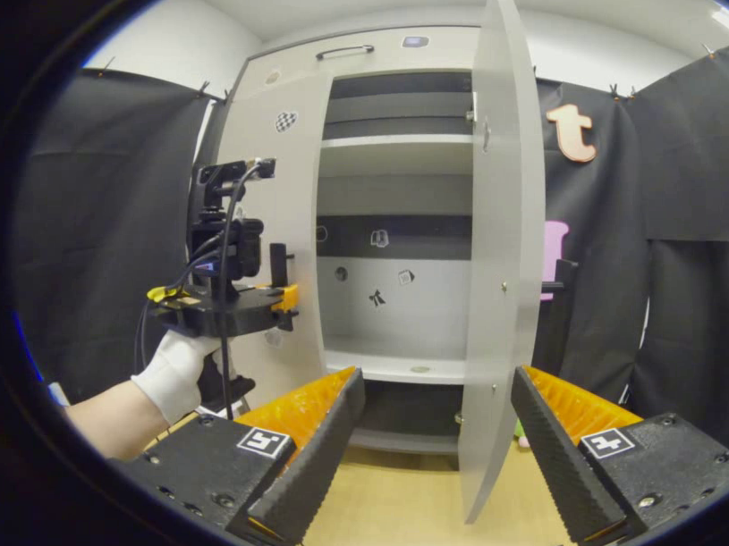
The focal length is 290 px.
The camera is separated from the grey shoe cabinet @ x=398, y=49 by 37.2 cm.
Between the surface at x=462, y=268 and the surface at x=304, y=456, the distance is 71.9 cm.
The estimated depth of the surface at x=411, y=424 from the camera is 60.0 cm.
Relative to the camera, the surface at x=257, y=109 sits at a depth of 44.5 cm.
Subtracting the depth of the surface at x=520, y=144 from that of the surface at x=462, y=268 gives 58.7 cm.
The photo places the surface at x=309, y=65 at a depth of 42.1 cm.
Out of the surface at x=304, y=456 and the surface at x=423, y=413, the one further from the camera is the surface at x=423, y=413.
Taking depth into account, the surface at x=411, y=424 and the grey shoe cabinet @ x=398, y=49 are 91.4 cm apart.
